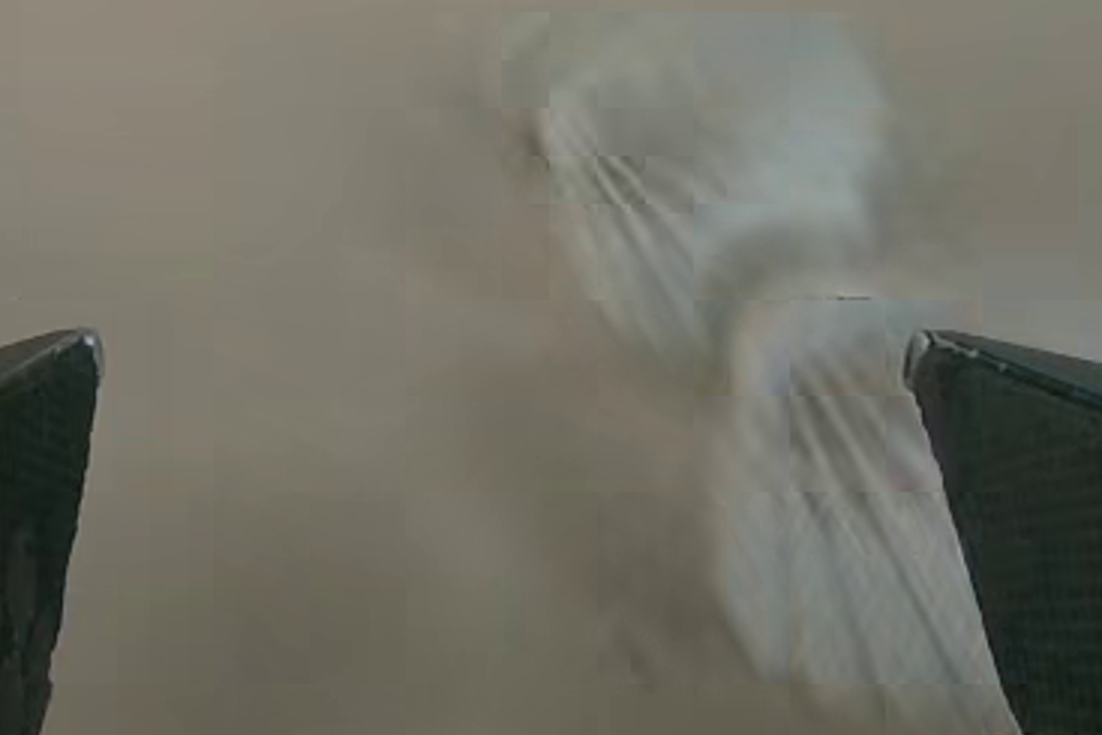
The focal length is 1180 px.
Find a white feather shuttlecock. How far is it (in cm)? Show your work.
Location: (710, 145)
Opposite edges: (554, 189), (875, 189)
Size in pixels = 875 - 554 = 321 px
True size: about 5.8 cm
Depth = focal length * true size / size in pixels = 1180 * 5.8 / 321 = 21.3 cm
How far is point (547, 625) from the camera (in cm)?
15.2
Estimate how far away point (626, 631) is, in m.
0.152
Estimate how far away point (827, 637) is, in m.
0.150
